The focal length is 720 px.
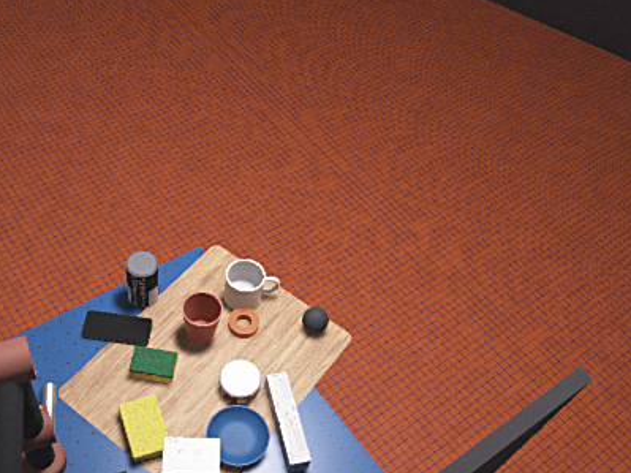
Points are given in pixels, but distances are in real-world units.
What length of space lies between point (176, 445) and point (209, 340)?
34.5 centimetres

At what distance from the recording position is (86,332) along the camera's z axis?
56.85 inches

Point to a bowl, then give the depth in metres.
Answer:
(239, 434), 1.370 metres

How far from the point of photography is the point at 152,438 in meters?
1.303

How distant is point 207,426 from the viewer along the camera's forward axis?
4.414ft

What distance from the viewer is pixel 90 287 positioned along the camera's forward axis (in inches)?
97.00

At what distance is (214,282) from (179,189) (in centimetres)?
129.9

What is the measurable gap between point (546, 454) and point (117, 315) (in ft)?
5.111

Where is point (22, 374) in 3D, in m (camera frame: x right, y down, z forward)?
(-0.403, 0.189, 0.947)

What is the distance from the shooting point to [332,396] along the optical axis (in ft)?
7.754

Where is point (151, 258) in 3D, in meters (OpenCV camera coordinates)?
(-0.337, 0.046, 1.452)

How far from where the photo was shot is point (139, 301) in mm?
1491

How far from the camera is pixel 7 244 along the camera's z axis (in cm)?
251.5

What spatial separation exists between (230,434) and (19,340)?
1.748 feet

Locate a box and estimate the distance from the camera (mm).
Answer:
(190, 472), 1149 mm

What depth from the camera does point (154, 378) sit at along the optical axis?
140.4 cm

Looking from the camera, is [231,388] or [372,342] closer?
[231,388]
